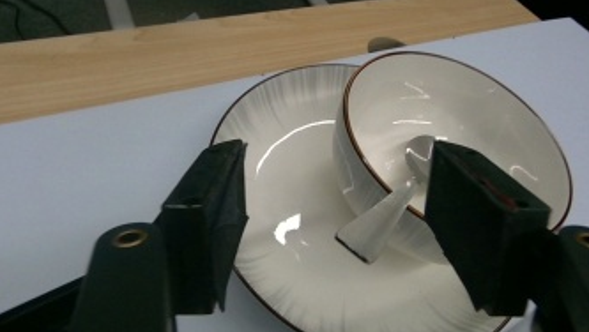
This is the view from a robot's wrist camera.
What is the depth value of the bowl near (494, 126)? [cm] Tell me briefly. That's 21.3cm.
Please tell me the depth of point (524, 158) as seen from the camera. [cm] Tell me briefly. Around 20.3cm.
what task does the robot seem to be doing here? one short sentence It seems to be handling or sorting tableware: a bowl, a plate and a spoon.
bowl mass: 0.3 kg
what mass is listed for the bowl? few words 0.3 kg
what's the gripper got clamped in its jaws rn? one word Nothing
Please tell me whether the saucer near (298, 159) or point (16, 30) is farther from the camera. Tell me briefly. It's point (16, 30).
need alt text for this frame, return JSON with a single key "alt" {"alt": "Wrist camera view of cream dishes with dark brown rims on a white surface, framed by two black gripper jaws"}
